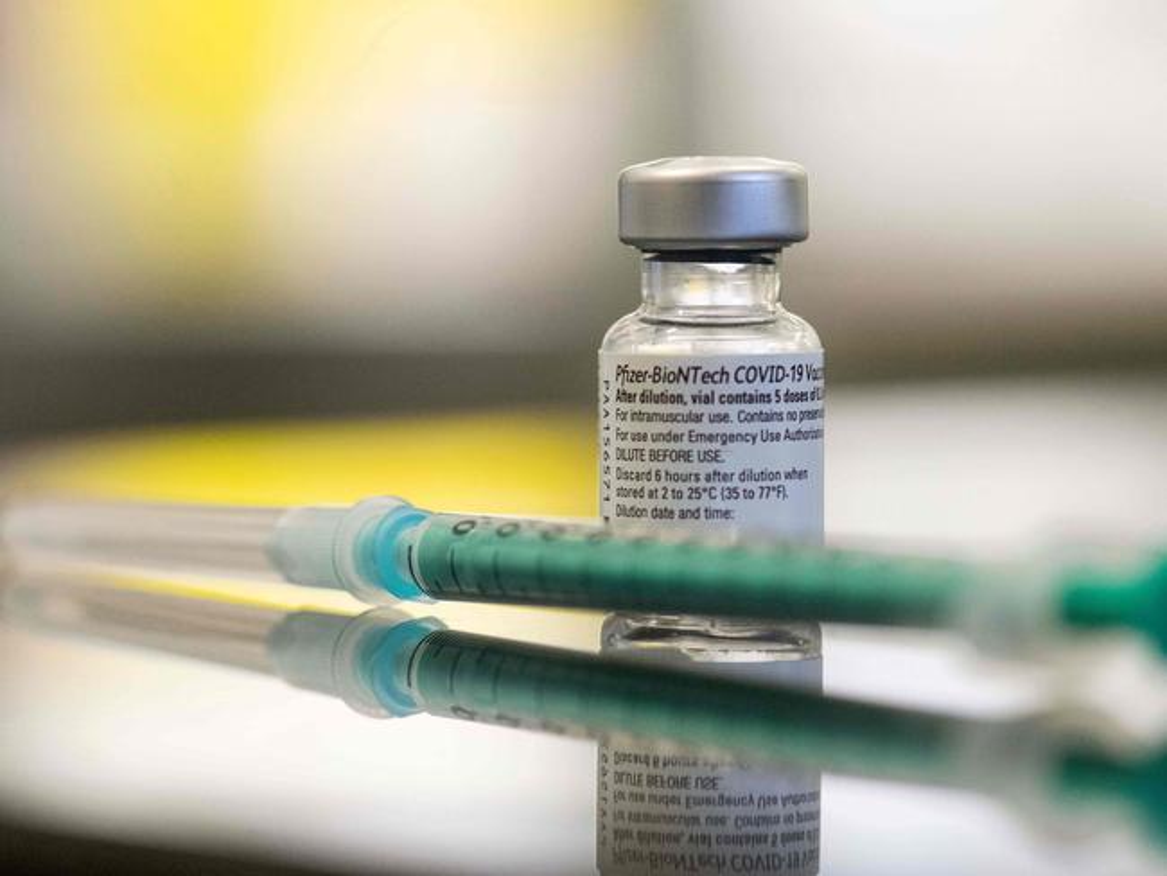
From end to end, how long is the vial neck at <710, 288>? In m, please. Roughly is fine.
0.01m.
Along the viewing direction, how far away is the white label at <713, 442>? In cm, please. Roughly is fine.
19cm.
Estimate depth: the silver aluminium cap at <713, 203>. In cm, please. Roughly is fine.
19cm.
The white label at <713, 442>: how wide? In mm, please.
16mm.
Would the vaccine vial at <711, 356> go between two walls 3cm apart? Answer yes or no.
Yes.
